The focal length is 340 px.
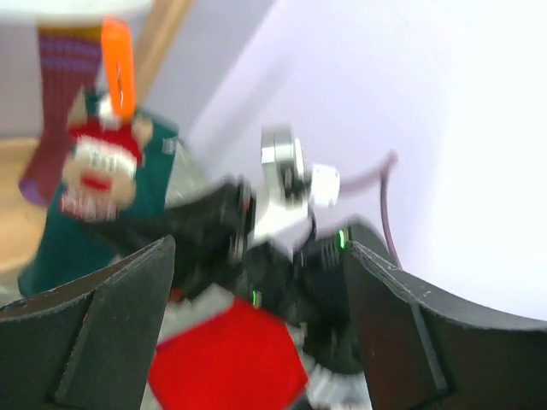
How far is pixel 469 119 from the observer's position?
0.606 m

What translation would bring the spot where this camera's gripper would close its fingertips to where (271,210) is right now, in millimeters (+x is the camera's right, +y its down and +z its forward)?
(5, -15, 85)

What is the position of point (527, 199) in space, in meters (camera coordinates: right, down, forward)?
(0.455, -0.014, 0.589)

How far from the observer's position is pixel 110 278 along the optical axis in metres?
0.098

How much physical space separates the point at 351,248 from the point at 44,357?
0.352ft

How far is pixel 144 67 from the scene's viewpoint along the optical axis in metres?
0.474

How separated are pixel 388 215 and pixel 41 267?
2.068 ft

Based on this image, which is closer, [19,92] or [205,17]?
[19,92]

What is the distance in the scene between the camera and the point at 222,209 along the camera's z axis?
9.31 inches

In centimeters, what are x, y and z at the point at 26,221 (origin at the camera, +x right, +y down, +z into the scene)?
(-43.2, 2.5, 58.0)

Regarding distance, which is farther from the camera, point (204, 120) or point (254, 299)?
point (204, 120)

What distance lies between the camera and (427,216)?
0.683m

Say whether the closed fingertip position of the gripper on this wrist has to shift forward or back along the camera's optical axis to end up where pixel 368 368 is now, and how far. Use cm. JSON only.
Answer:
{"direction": "back", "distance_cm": 3.8}

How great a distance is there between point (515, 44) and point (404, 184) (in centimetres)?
29.5

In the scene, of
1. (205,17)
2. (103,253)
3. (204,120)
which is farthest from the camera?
(204,120)

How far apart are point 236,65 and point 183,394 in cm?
73.0

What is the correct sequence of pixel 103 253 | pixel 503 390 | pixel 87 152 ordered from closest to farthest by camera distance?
pixel 503 390 < pixel 87 152 < pixel 103 253

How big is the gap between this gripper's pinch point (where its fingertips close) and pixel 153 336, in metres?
0.055

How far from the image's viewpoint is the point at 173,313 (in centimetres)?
65.5

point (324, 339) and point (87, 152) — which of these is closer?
point (87, 152)

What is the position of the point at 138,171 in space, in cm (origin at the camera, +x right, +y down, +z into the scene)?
(-9.7, -2.6, 24.2)

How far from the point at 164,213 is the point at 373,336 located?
19.6 centimetres

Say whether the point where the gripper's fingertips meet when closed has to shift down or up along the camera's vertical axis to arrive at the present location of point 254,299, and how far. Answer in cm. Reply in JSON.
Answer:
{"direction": "down", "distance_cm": 5.8}

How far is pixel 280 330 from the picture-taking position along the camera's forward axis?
2.402 feet

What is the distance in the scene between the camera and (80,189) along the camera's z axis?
240mm

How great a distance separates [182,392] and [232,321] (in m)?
0.165

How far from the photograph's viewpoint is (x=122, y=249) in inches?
10.49
